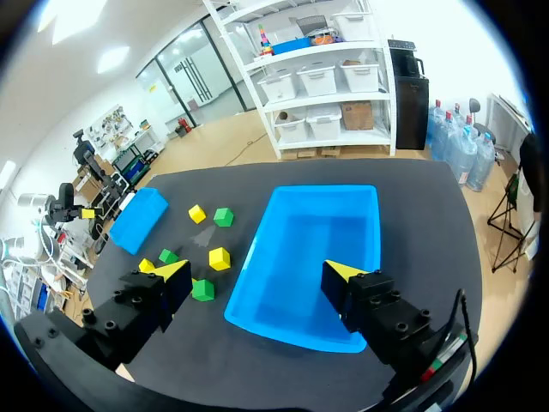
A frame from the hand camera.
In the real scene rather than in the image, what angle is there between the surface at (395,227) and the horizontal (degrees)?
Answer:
0 deg
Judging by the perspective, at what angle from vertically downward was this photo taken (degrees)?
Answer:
44 deg
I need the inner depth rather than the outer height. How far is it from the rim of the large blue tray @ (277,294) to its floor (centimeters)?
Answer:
6.9cm
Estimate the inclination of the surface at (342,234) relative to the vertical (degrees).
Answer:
89 deg
